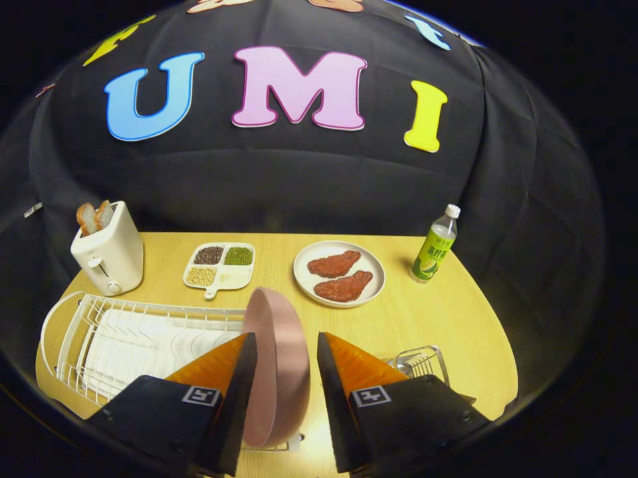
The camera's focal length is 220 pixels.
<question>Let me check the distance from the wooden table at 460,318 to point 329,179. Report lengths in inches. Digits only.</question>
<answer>20.4</answer>
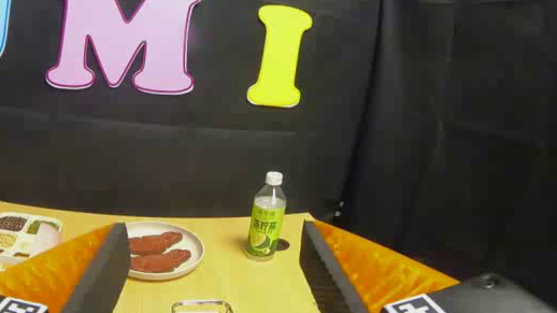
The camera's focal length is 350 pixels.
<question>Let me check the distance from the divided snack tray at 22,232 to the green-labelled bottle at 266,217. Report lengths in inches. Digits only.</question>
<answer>18.1</answer>
